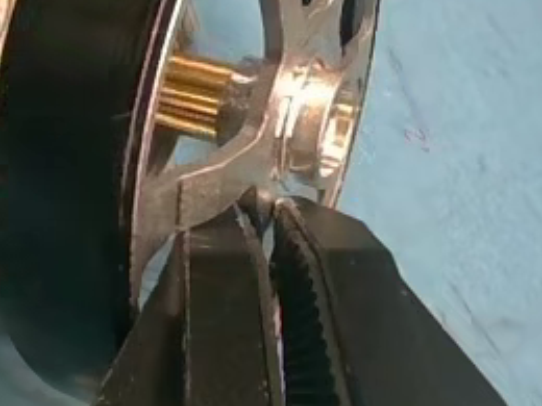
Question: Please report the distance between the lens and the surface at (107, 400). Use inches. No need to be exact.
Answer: 3 in

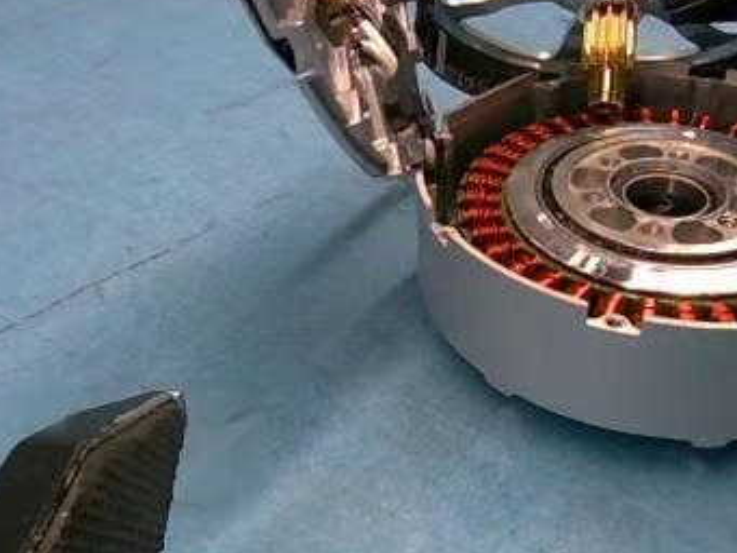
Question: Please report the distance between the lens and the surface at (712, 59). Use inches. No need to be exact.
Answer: 7 in

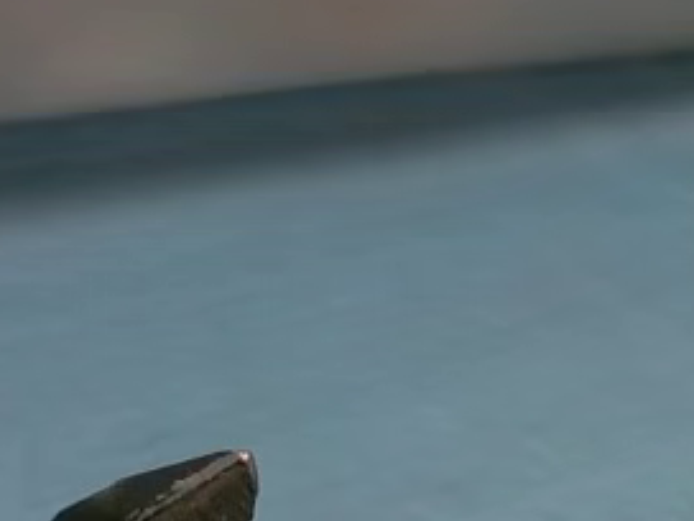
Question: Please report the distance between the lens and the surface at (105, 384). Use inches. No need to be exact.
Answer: 15 in

